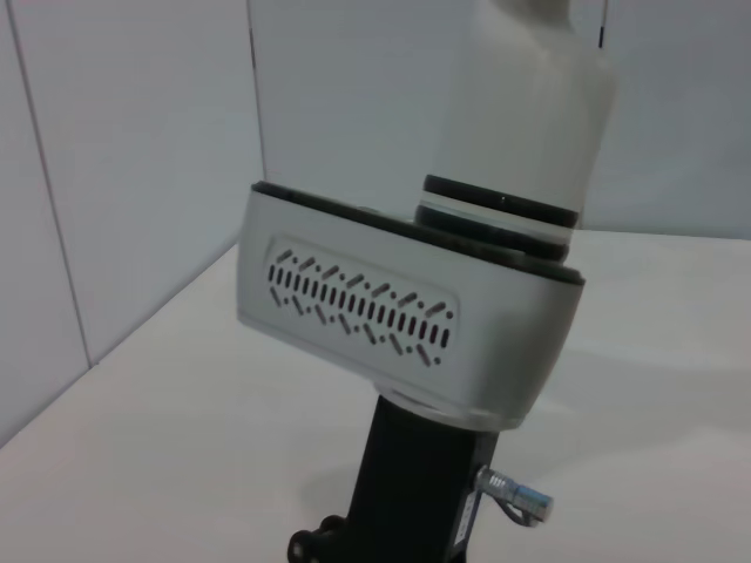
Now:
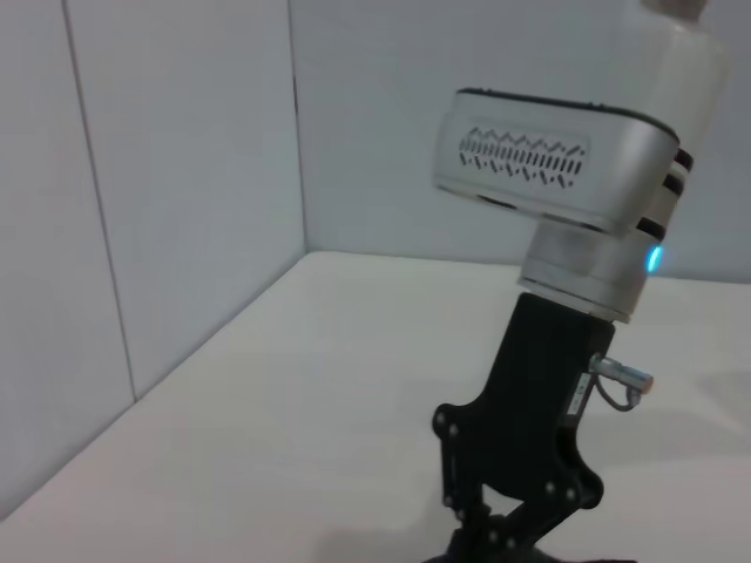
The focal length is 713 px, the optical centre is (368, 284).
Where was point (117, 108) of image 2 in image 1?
[58, 56]
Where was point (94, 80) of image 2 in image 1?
[31, 25]
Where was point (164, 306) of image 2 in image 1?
[118, 269]
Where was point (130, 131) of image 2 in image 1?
[73, 82]
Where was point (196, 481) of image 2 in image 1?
[155, 448]
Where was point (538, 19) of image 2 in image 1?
out of view
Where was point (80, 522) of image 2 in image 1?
[32, 493]
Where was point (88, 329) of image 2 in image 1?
[35, 292]
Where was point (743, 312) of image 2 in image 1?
[708, 265]
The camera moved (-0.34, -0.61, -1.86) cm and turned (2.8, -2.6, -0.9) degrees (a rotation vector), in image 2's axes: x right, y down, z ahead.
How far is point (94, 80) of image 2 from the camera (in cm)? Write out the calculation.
Match in image 1: (31, 25)
Lens distortion: small
Corrected for the turn = (31, 25) rotated by (-2.8, 2.6, 0.9) degrees = (79, 64)
Disparity in y = 64 - 80 = -16 px
Pixels from centre = 64 - 284 = -220 px
Depth = (focal length * move down - pixels from centre * move ahead) / disparity = (713 * (-0.61) - (-220) * (-1.86)) / (-16) = (-434.93 - 409.2) / (-16) = -844.13 / (-16) = 52.8 cm
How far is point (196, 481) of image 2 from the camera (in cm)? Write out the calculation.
Match in image 1: (155, 448)
Lens distortion: small
Corrected for the turn = (155, 448) rotated by (-2.8, 2.6, 0.9) degrees = (185, 480)
Disparity in x = 185 - 196 = -11 px
Pixels from centre = 185 - 368 = -183 px
Depth = (focal length * move right - pixels from centre * move ahead) / disparity = (713 * (-0.34) - (-183) * (-1.86)) / (-11) = (-242.42 - 340.38) / (-11) = -582.8 / (-11) = 53.0 cm
